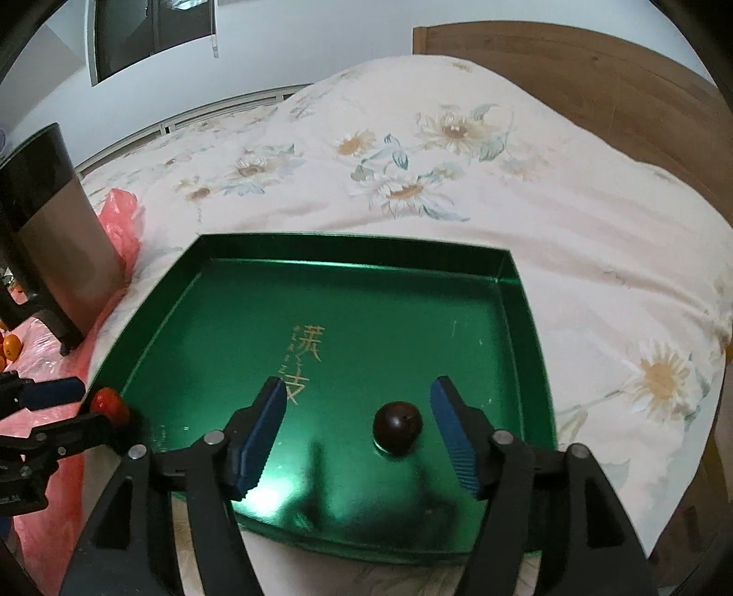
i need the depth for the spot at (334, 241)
About 0.236m from the camera.

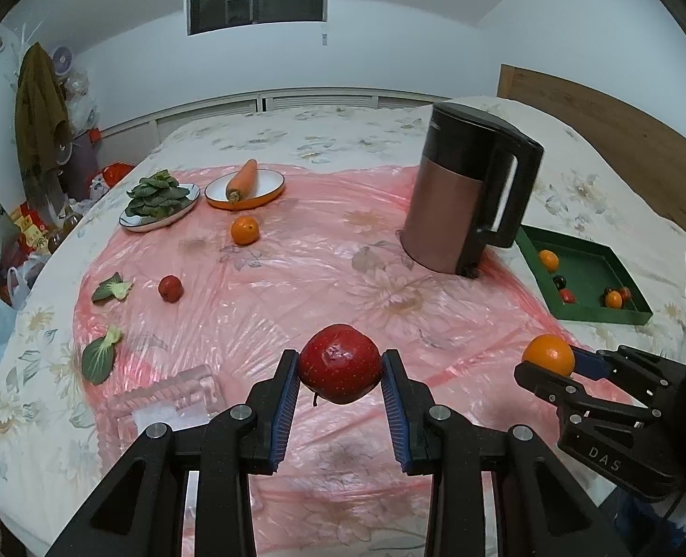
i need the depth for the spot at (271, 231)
About 0.451m from the camera.

